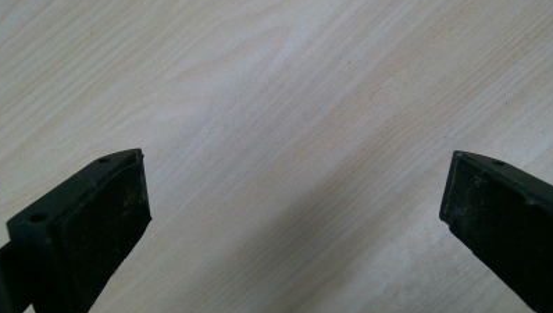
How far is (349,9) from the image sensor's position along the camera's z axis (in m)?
0.164

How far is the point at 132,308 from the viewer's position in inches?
5.91

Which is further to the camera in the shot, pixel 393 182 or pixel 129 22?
pixel 129 22

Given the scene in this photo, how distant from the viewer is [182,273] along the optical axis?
0.493 ft

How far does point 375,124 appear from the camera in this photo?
15.3 cm

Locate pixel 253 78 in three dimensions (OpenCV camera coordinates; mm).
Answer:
(-12, -42, 163)

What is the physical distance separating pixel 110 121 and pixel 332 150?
0.403 ft

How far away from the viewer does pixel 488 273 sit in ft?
0.453

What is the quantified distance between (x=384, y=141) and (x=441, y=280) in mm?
70

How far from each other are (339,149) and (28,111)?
178 millimetres

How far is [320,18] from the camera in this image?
0.164 m

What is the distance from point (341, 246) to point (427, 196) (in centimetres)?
4.8

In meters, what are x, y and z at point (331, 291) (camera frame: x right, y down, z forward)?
(0.026, 0.064, 0.142)

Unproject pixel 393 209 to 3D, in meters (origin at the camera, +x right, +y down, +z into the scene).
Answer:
(0.057, 0.026, 0.146)

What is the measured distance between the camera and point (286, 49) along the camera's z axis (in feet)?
0.536

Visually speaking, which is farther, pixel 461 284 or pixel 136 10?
pixel 136 10

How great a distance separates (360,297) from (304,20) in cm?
14.4

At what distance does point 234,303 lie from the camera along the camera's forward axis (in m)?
0.146

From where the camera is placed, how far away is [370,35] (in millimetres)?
160

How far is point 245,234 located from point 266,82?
8.0cm

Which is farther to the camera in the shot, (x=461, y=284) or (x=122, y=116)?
(x=122, y=116)
